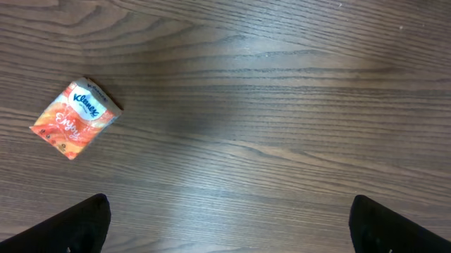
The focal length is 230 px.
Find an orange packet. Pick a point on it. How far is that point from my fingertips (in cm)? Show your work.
Where the fingertips would meet: pixel (224, 208), depth ≈ 9.5 cm
Orange packet: pixel (73, 117), depth ≈ 23.1 cm
Ahead = object depth - fingertip depth = 23.1 - 9.5 = 13.6 cm
Right of the fingertips ≈ -15.5 cm
Down from the fingertips ≈ -4.4 cm
Straight-line distance = sqrt(ahead^2 + right^2 + down^2) = sqrt(13.6^2 + (-15.5)^2 + (-4.4)^2) = 21.1 cm
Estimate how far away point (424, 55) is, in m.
0.26
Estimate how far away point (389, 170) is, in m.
0.31
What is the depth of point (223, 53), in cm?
24.6
